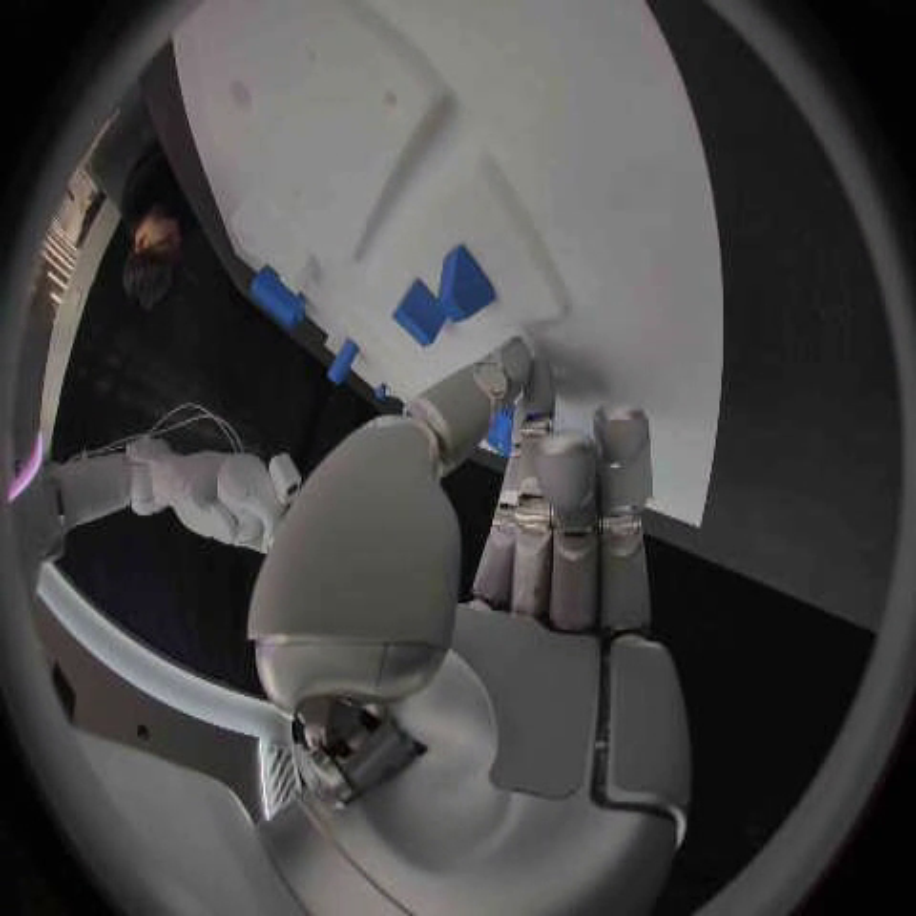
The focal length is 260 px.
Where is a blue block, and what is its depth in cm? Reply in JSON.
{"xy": [466, 287], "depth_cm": 8.2}
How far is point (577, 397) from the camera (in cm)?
12.8
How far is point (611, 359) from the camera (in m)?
0.09
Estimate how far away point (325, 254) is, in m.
0.14
